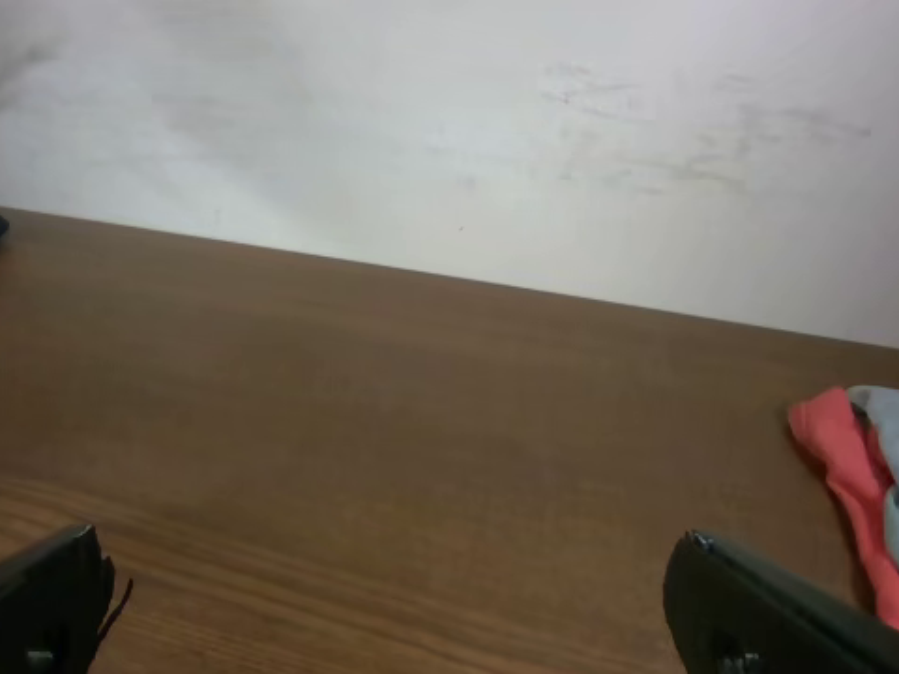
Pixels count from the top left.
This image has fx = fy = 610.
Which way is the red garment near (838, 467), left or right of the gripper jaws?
right
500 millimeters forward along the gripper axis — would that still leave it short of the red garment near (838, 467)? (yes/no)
no
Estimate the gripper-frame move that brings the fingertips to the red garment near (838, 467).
276 millimeters right, then 156 millimeters down, then 233 millimeters forward
